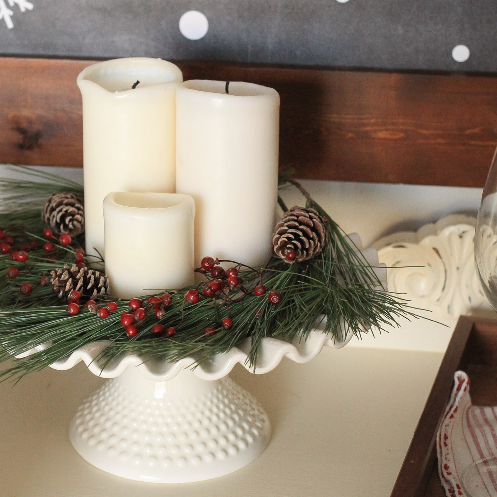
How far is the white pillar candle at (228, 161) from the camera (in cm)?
50.5
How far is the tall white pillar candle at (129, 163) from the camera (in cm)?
52.0
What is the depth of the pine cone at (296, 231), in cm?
51.3
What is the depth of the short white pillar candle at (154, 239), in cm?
47.8
